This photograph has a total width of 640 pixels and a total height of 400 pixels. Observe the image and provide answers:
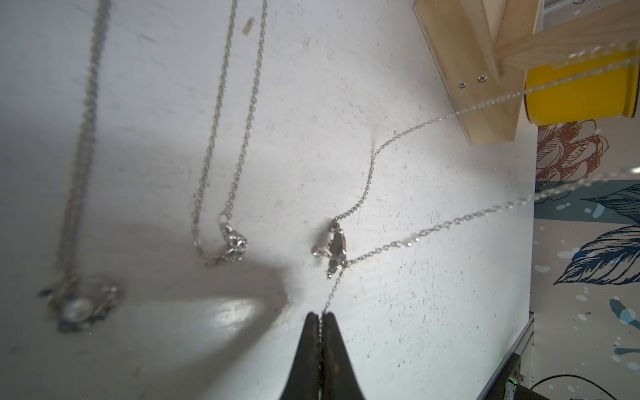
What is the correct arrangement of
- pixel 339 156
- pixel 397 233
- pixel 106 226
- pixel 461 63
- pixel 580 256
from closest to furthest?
1. pixel 106 226
2. pixel 339 156
3. pixel 397 233
4. pixel 461 63
5. pixel 580 256

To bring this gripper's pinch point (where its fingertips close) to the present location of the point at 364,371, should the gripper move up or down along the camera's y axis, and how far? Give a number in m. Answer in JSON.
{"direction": "down", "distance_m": 0.053}

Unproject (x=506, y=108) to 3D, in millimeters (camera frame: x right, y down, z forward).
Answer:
(163, -71, 194)

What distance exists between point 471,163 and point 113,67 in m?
0.297

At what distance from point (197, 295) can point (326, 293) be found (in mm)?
63

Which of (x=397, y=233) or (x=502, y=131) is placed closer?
(x=397, y=233)

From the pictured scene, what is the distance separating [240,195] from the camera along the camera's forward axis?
0.089 metres

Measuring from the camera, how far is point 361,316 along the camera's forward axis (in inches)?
5.43

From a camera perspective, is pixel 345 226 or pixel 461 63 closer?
pixel 345 226

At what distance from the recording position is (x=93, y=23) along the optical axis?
0.062 m

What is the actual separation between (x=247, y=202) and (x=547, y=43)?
221 mm

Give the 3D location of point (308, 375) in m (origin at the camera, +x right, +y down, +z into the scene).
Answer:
(-0.003, 0.048, 0.063)

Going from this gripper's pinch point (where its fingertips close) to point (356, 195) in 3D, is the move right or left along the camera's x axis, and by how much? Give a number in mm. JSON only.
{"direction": "right", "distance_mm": 22}

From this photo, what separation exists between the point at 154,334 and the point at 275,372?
2.17 inches

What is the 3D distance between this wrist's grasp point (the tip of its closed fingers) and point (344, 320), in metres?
0.040

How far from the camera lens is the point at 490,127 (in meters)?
0.216

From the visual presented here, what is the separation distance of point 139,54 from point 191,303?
0.255ft

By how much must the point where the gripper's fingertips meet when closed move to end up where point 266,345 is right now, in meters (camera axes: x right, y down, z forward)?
(-0.023, 0.011, 0.003)

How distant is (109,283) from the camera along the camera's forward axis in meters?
0.066

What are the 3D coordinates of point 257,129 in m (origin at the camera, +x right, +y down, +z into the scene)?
(-0.025, -0.026, 0.093)

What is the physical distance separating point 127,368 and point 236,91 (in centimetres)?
9.4

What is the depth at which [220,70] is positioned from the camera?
0.083 m

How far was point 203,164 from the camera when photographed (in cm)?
8.1

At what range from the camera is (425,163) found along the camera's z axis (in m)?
0.183

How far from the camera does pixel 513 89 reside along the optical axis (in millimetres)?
226

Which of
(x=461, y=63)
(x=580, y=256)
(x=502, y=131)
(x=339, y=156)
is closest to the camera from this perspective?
(x=339, y=156)

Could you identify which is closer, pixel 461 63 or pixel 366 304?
pixel 366 304
